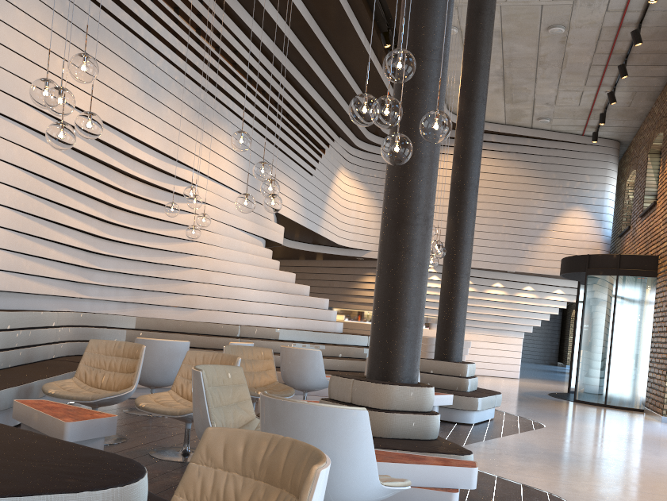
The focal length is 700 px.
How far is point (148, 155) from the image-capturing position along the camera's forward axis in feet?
27.0

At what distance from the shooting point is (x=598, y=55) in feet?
41.2

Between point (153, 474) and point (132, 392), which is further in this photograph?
point (132, 392)

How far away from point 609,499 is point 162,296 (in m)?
6.24

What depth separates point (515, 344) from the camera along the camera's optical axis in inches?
729

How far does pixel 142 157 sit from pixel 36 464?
6259 millimetres

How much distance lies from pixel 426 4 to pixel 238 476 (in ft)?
13.1

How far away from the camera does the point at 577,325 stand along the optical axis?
49.7 ft

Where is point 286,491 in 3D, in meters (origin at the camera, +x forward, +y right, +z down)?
(1.83, -0.13, 0.65)

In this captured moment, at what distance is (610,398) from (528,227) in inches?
229

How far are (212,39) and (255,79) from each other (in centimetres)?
157

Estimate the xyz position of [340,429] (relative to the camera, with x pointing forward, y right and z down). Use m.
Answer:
(2.79, 0.03, 0.72)

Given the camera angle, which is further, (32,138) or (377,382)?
(32,138)

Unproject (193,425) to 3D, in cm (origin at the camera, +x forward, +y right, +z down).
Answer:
(642, -131, 163)

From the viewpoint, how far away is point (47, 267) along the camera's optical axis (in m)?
7.10

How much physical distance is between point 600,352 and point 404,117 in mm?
9163

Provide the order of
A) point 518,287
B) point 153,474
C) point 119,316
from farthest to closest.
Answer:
1. point 518,287
2. point 119,316
3. point 153,474

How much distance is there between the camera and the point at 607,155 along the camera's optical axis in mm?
17295

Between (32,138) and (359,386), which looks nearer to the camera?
(359,386)

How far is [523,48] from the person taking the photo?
12.6 metres

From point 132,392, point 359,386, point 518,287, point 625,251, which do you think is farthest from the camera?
point 518,287

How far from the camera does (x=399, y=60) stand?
358cm

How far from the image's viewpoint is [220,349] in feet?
31.3
